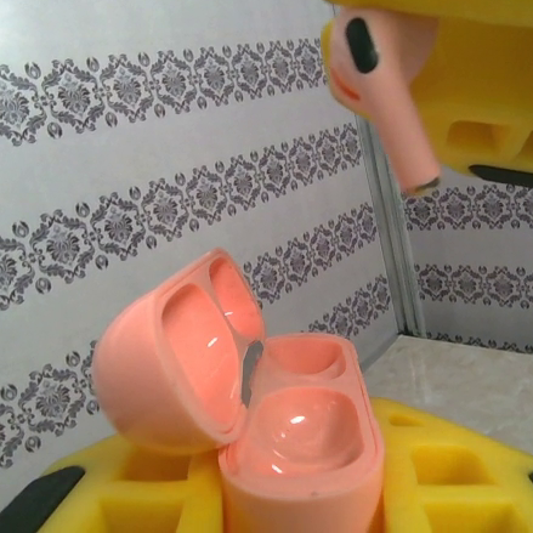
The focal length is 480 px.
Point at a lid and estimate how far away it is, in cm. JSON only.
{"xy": [174, 359], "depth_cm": 5.5}
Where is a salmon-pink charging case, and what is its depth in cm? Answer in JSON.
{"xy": [293, 430], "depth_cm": 6.5}
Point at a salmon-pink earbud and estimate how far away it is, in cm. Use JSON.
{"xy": [379, 47], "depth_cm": 6.3}
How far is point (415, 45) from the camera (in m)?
0.064
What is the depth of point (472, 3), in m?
0.056
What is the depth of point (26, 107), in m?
0.434
